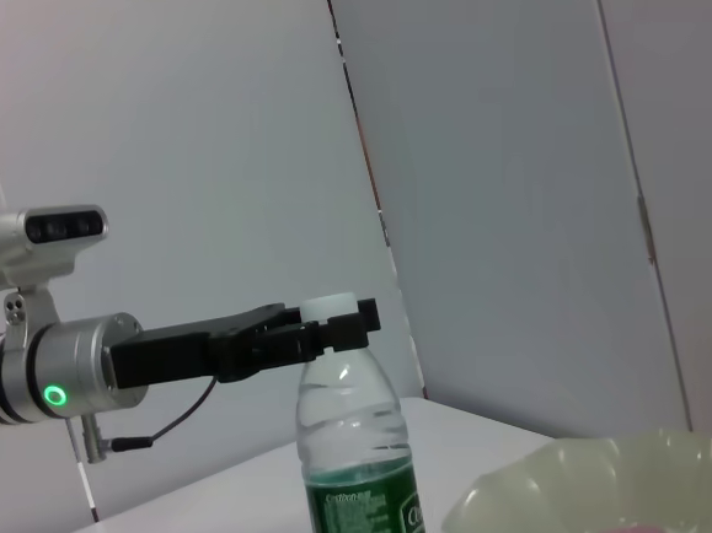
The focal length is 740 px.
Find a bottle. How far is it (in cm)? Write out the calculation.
Pixel: (352, 435)
Edges: (298, 454), (407, 435)
Span in pixels = sqrt((407 - 298)**2 + (454 - 435)**2) = 111 px
Actual span ~ 5.9 cm
Depth = focal length * actual span / span in pixels = 740 * 5.9 / 111 = 39.3 cm
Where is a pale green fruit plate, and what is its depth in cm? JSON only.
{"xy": [579, 484], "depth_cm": 52.0}
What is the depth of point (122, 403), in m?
0.436
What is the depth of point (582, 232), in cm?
60.9
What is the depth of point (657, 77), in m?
0.508
